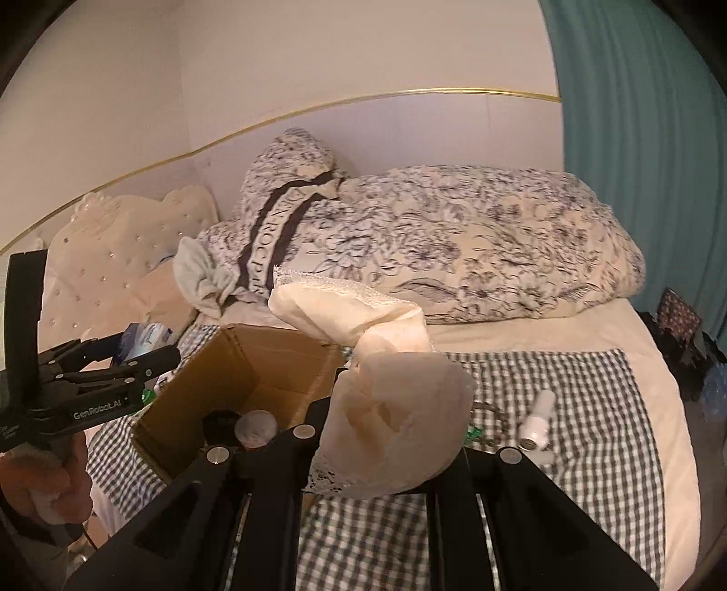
is point (173,211) more distant from the lens than the box @ (255,364)
Reply YES or NO. YES
I need to know which is nearer the camera, point (308,252) or point (199,145). point (308,252)
Please tell me the depth of point (502,104) as seen from the camera. 82.1 cm
Between point (126,354) and point (566,320), which is at greater depth? point (566,320)
